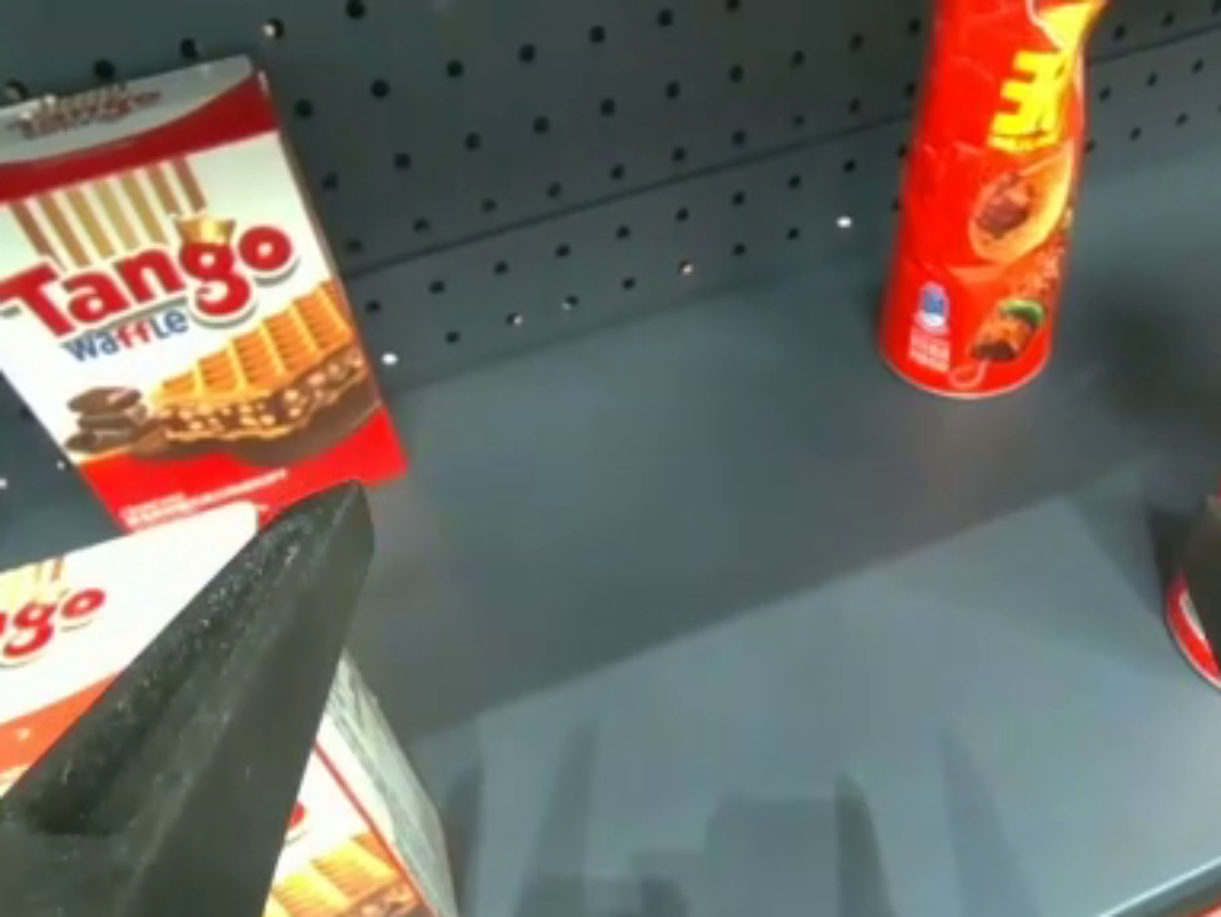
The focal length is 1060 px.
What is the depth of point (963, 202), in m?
0.334
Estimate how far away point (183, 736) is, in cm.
8.8
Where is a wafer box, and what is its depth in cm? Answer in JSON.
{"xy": [100, 209], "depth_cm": 27.8}
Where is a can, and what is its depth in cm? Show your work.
Pixel: (966, 324)
Endpoints: (906, 179), (1073, 206)
Size in the image = sqrt((1073 - 906)**2 + (206 - 179)**2) = 169 px
Actual size ~ 5.5 cm
Distance from the camera = focal length * actual size / size in the image = 1060 * 5.5 / 169 = 34.5 cm
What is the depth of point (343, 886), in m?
0.214
